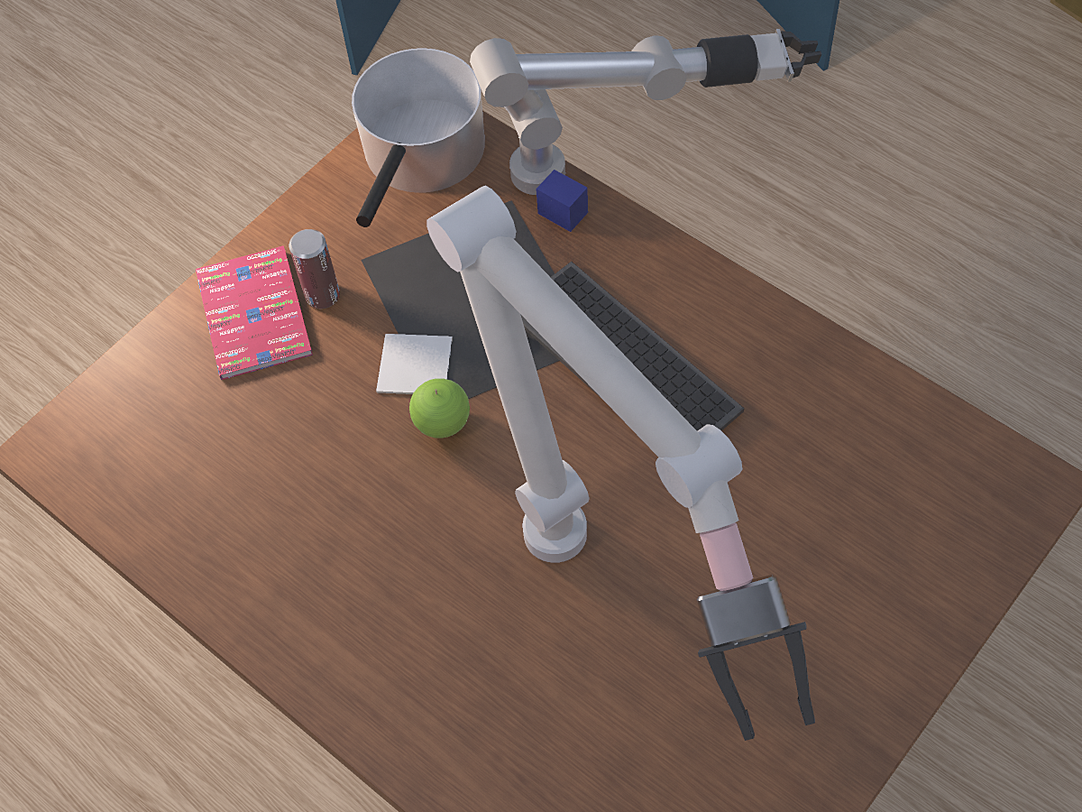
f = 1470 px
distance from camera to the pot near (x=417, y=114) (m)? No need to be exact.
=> 2.4 metres
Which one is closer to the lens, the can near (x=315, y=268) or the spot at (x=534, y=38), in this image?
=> the can near (x=315, y=268)
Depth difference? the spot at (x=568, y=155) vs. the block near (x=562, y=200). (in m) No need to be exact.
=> 1.2 metres
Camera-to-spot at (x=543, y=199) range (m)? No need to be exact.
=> 2.2 metres
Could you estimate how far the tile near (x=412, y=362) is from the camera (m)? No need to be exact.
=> 2.1 metres
